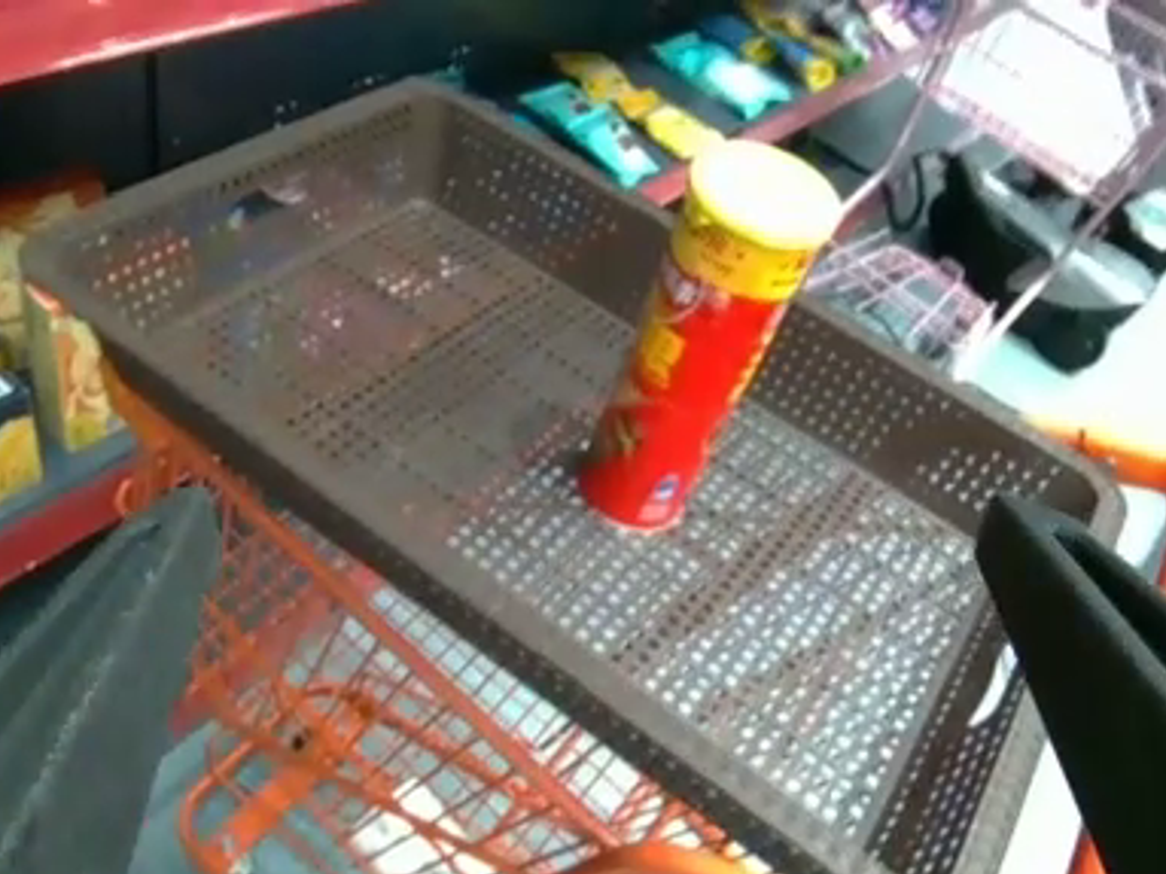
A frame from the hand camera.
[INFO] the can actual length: 209 millimeters.
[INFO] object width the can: 60 millimeters.
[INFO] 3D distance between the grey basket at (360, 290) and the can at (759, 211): 300 millimeters.
